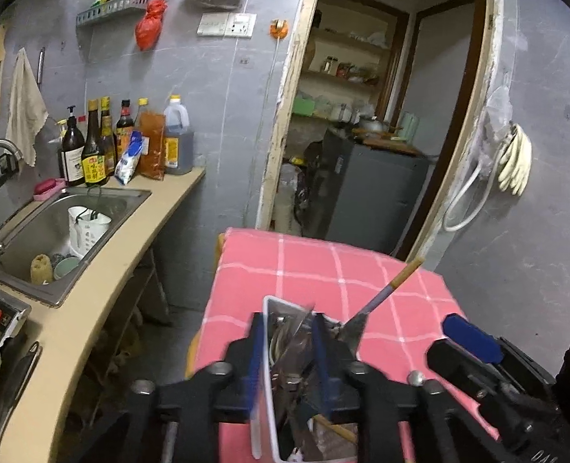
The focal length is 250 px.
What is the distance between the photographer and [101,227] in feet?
1.622

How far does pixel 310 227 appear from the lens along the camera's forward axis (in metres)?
1.734

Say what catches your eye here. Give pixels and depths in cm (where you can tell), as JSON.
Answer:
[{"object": "doorway", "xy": [374, 136], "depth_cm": 125.7}, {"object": "sink counter", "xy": [129, 234], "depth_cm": 44.2}, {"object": "pink checked desk", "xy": [300, 267], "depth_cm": 42.4}, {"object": "white utensil holder", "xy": [266, 381]}]

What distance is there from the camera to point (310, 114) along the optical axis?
1762mm

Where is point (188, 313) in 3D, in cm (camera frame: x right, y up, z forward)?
(-49.6, -40.8, 116.1)

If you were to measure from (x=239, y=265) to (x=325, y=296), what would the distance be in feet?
0.475

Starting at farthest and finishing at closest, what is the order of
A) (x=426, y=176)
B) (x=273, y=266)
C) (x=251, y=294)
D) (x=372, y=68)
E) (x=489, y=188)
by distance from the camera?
(x=372, y=68)
(x=426, y=176)
(x=489, y=188)
(x=273, y=266)
(x=251, y=294)

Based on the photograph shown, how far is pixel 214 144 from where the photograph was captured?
0.773 metres

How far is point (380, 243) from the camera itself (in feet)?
4.715

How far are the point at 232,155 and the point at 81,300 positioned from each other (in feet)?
2.096

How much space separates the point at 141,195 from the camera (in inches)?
22.77

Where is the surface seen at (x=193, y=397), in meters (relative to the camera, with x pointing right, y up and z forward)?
(-0.028, -0.050, 0.060)

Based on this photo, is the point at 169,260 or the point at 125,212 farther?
the point at 169,260

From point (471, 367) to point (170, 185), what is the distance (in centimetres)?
73.7

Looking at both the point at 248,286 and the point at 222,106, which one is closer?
the point at 248,286

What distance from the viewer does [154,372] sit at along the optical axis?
84.7 cm

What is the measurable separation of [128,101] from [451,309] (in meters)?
1.068

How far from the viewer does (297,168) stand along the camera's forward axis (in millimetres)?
1811
